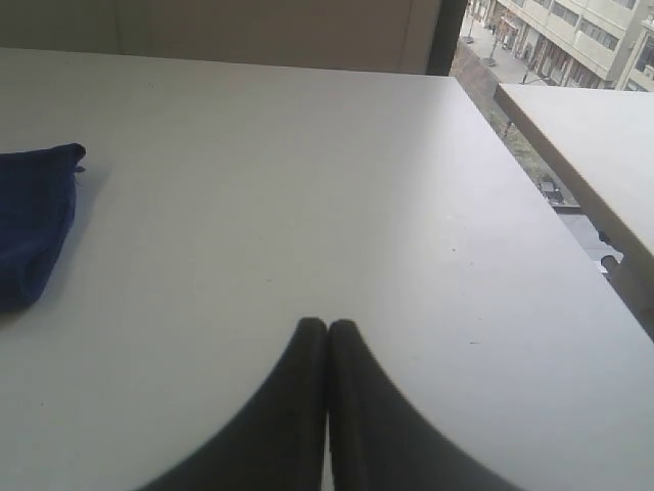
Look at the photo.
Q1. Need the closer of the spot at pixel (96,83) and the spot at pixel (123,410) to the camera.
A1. spot at pixel (123,410)

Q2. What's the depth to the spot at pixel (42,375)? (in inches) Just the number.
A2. 10.8

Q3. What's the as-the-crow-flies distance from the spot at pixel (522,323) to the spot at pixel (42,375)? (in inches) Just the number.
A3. 11.5

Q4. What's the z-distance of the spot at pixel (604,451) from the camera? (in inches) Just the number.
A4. 10.6

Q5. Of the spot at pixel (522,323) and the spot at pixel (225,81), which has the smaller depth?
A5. spot at pixel (522,323)

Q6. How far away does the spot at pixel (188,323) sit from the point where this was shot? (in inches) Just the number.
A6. 12.3

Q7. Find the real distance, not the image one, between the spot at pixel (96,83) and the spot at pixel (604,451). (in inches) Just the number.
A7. 23.2

